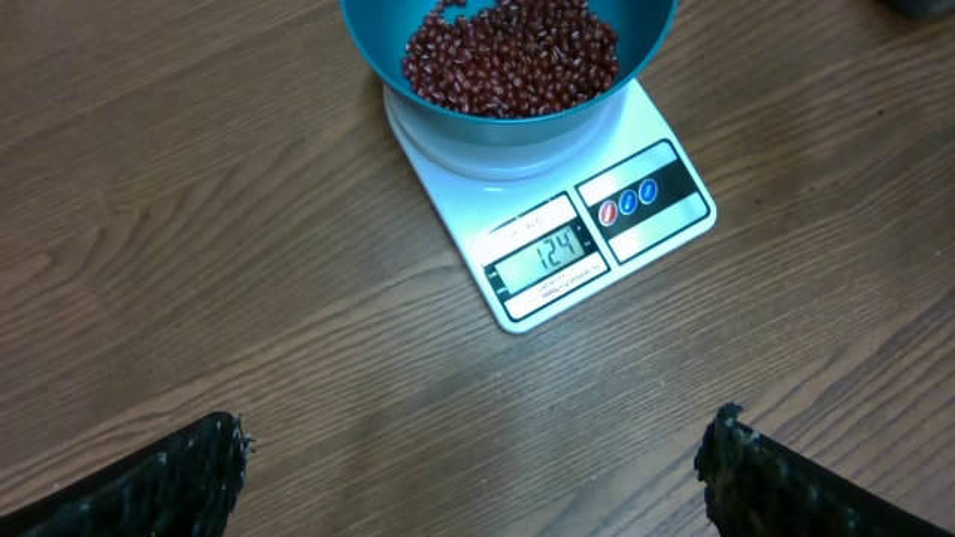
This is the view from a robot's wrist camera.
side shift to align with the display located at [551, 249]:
Right 0.043 metres
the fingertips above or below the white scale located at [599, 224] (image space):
Below
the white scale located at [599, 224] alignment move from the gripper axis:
Right 0.073 metres / down 0.033 metres
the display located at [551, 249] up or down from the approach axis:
Down
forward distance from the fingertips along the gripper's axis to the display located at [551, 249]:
0.197 metres
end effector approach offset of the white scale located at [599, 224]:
0.206 metres
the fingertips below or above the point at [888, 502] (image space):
Above
